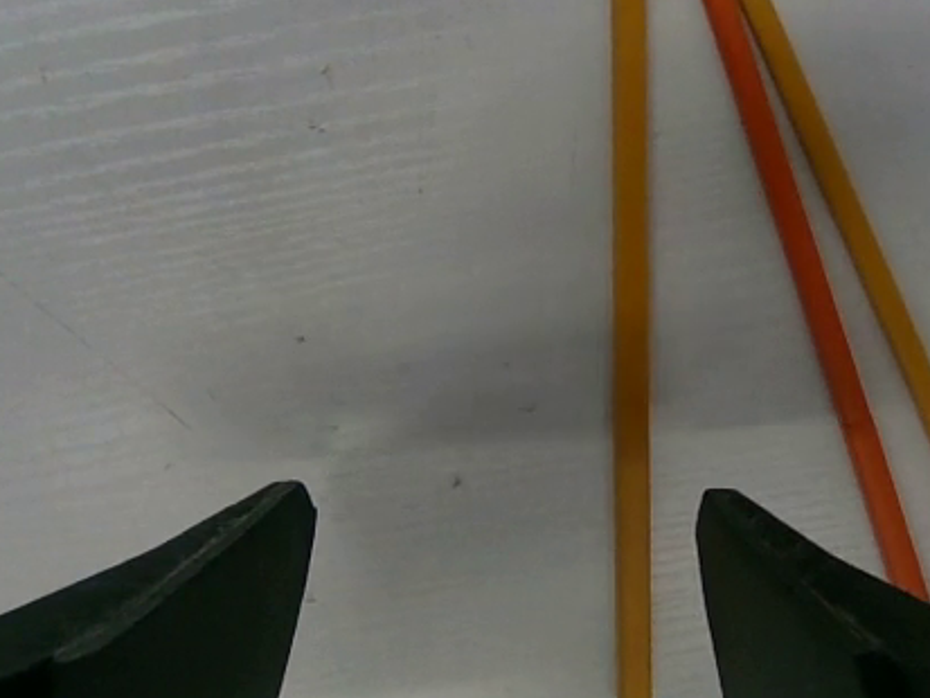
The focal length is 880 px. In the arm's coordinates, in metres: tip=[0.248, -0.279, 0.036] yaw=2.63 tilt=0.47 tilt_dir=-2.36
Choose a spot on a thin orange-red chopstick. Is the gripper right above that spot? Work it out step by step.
Thin orange-red chopstick: at (793, 226)
Going straight down, the gripper lands at: (494, 456)
Offset right in the image ~ 0.051 m
Offset up in the image ~ 0.044 m
Image right, in the arm's axes = (cos(yaw), sin(yaw)) = (cos(2.63), sin(2.63)) = (-0.872, 0.490)
Image up, in the arm's axes = (-sin(yaw), cos(yaw)) = (-0.490, -0.872)
Move = offset right * image right + offset up * image up = 0.051 * (-0.872, 0.490) + 0.044 * (-0.490, -0.872) = (-0.066, -0.013) m
New position = tip + move = (0.248, -0.279) + (-0.066, -0.013) = (0.182, -0.292) m
Length of the move = sqrt((-0.066)**2 + (-0.013)**2) = 0.067 m
Lined up (within 0.02 m)? 0.067 >= 0.02, so no
